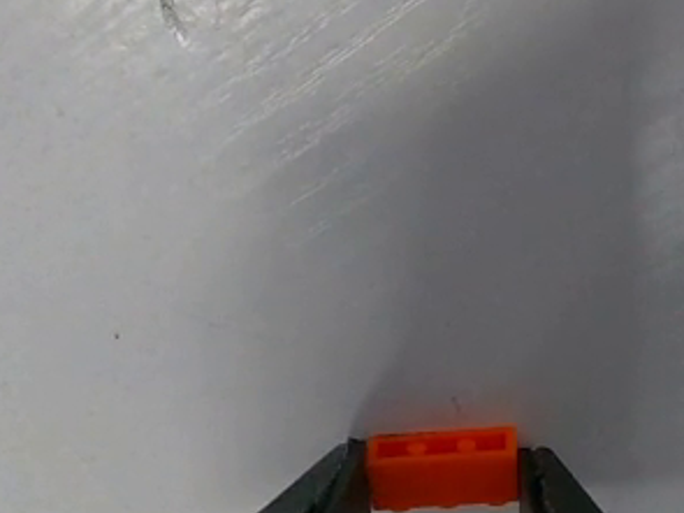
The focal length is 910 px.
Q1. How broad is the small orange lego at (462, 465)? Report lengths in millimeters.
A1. That'd be about 12 millimeters.

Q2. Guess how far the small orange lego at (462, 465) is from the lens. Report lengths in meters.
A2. Somewhere near 0.144 meters.

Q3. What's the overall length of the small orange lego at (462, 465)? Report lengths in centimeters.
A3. 2.3 centimeters.

